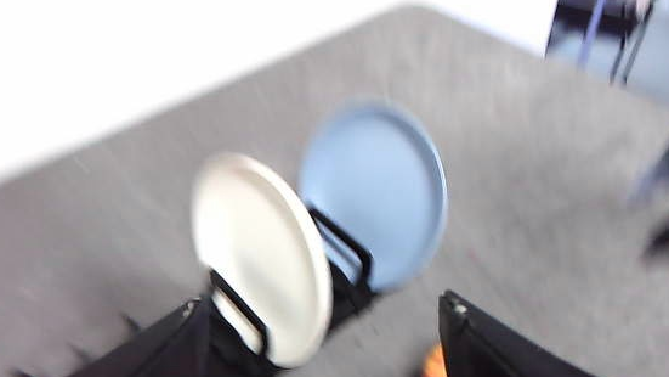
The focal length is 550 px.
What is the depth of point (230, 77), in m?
0.954
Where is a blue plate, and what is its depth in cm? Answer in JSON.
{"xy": [370, 174], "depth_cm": 61.8}
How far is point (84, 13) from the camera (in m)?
0.749
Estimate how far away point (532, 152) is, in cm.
79.5
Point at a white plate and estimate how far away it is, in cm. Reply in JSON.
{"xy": [258, 236], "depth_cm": 54.8}
